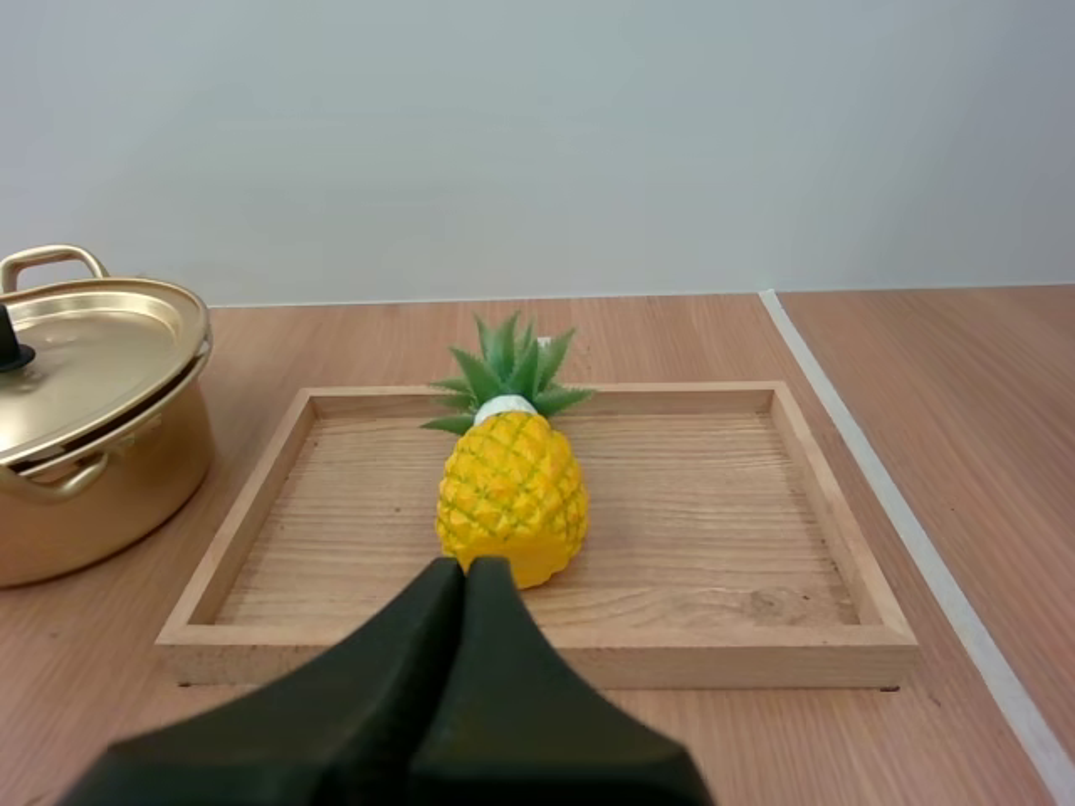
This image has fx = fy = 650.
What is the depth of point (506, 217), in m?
0.45
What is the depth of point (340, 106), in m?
0.41
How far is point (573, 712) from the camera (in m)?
0.06
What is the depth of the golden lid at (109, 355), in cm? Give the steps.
True size: about 8.0 cm
Endpoints: (15, 355), (194, 355)
Size in the image = 194 - 15 = 179 px
Distance = focal length * true size / size in the image = 650 * 8.0 / 179 = 29.1 cm
